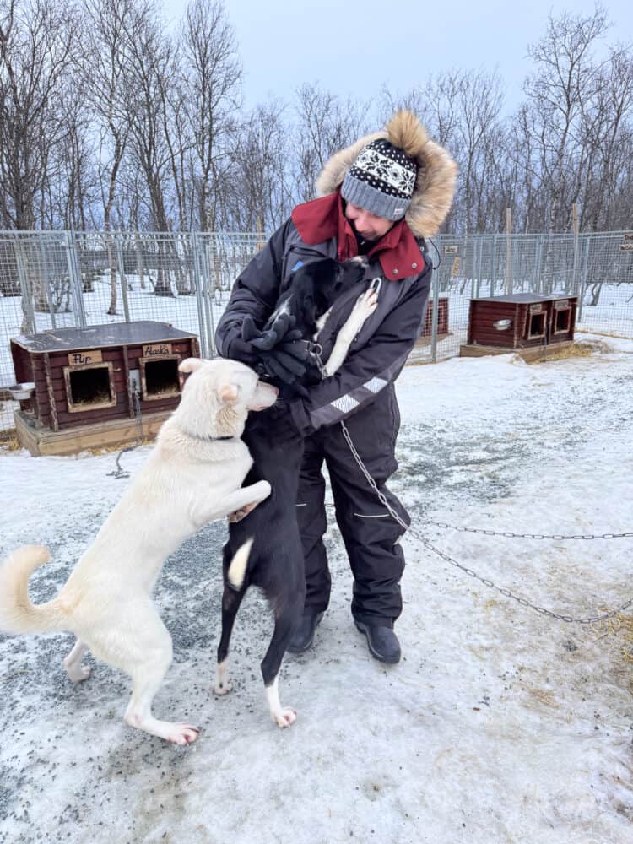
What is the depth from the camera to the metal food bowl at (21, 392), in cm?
498.4
